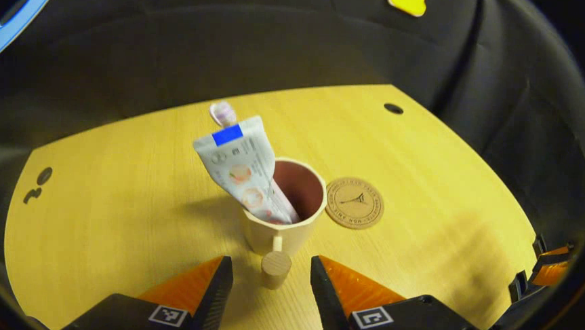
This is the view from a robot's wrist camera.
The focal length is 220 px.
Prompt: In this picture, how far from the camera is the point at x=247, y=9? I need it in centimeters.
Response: The camera is 27.0 cm from the point at x=247, y=9.

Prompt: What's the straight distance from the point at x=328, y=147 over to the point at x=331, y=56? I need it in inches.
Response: 9.8 in or so.

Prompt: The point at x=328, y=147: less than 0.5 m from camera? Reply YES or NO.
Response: YES

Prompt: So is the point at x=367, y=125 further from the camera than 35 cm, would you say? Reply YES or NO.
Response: YES

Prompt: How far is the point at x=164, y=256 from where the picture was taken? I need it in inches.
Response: 8.1 in.

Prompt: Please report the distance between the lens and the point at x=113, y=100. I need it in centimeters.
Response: 30.9 cm.

